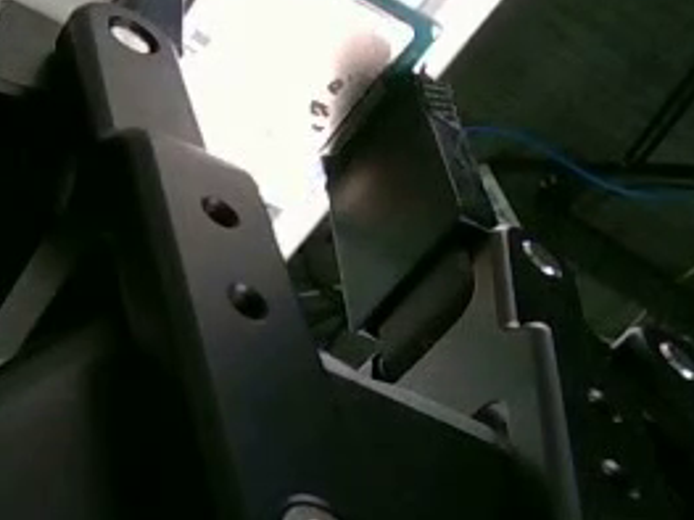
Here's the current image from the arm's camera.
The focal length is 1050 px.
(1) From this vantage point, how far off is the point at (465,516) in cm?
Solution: 9.2 cm
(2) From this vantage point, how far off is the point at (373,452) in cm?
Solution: 9.1 cm
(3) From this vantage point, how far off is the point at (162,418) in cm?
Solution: 7.7 cm
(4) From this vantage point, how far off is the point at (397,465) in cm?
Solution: 9.1 cm
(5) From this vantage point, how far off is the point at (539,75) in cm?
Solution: 131.5 cm
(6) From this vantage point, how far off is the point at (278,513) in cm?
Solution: 6.9 cm
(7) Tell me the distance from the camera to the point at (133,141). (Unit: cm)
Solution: 9.3 cm
